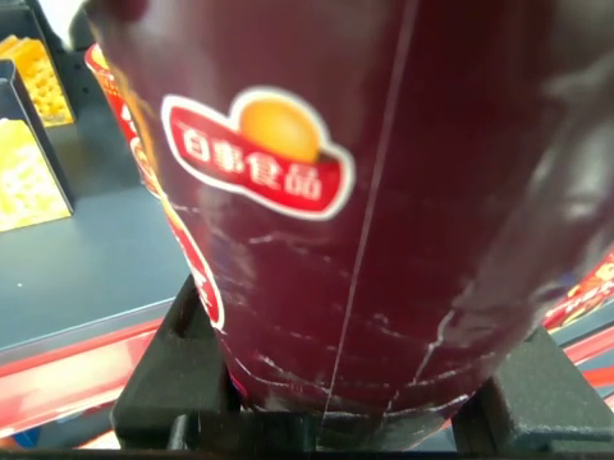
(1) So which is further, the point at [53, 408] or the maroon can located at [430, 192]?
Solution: The point at [53, 408]
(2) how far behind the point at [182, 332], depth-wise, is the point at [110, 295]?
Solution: 173 mm
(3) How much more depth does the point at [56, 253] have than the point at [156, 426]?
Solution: 213 mm
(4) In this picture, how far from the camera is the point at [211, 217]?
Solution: 45 mm
